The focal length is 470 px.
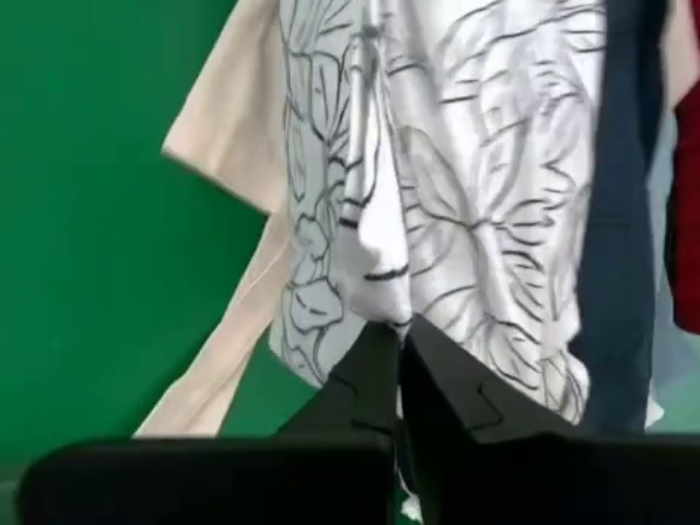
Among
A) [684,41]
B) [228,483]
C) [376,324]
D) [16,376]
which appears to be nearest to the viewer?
[228,483]

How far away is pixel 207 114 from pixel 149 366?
0.141 meters

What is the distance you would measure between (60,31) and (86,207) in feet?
0.284

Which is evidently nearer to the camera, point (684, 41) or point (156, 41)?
point (156, 41)

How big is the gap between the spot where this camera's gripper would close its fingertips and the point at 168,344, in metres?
0.189

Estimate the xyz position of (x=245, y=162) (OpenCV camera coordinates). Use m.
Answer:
(-0.058, -0.055, 0.262)

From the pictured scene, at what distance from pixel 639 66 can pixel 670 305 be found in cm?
19.4

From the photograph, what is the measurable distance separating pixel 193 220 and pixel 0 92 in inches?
4.16

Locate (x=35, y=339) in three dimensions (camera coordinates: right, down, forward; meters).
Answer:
(-0.159, 0.039, 0.236)

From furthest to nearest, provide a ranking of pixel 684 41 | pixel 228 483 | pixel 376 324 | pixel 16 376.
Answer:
pixel 684 41, pixel 16 376, pixel 376 324, pixel 228 483

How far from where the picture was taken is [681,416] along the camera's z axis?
44.6 cm

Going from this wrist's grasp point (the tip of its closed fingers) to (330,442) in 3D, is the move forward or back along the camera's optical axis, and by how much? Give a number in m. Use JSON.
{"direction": "back", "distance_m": 0.074}

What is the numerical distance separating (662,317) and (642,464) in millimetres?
397

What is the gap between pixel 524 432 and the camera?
58 millimetres

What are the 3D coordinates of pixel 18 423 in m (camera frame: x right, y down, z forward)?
(-0.168, 0.082, 0.236)

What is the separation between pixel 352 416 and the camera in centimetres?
6.2

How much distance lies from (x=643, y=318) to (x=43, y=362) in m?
0.342

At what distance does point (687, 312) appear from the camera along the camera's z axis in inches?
15.83

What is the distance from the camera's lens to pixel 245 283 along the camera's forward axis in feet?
0.889

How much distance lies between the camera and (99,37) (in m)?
0.235

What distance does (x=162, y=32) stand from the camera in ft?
0.806

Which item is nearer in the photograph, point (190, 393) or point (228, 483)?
point (228, 483)

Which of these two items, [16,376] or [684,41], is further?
[684,41]

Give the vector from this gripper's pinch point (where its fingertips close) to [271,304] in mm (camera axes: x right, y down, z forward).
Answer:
(-55, 5, 163)

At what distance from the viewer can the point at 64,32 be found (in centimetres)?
23.0

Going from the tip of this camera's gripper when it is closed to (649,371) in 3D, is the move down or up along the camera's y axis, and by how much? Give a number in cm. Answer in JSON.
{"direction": "down", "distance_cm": 5.0}

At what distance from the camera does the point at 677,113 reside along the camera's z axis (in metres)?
0.394
